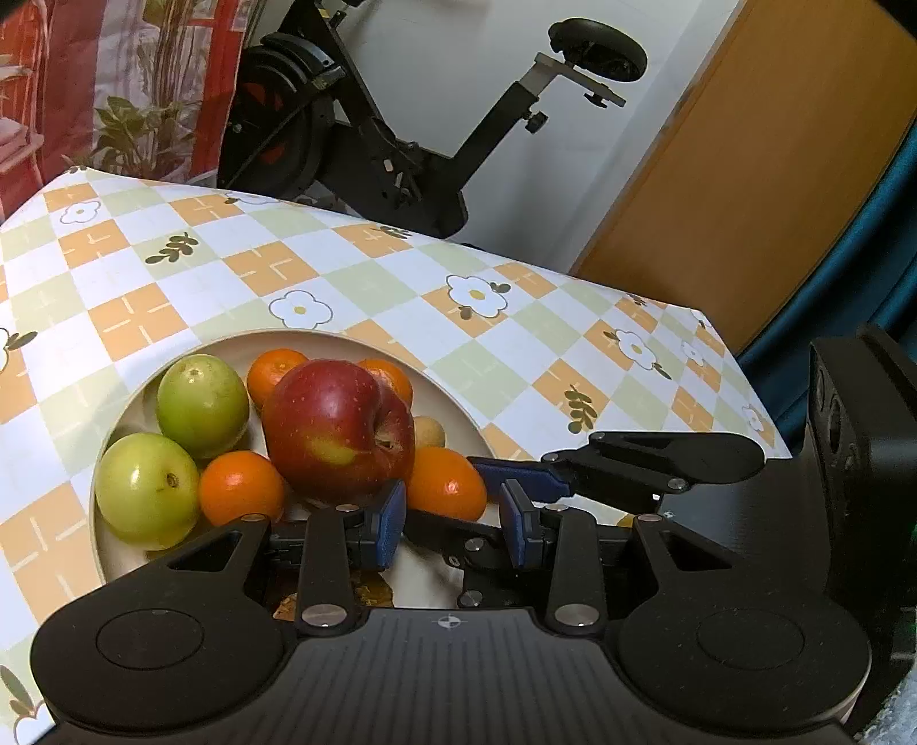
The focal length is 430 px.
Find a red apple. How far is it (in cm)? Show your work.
Position in the image: (339, 433)
Edges: (308, 362), (365, 494)
Span in the image = √((365 − 308)² + (494 − 362)²) = 144 px
Actual span ≈ 5.5 cm
Distance = focal length × actual span ÷ span in the image = 430 × 5.5 ÷ 144 = 16.4 cm
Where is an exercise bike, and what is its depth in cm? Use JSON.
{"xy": [285, 141], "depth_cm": 88.3}
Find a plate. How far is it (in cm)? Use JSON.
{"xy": [422, 580], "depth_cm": 18.4}
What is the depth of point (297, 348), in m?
0.222
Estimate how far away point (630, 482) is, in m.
0.160
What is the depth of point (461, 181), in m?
0.880
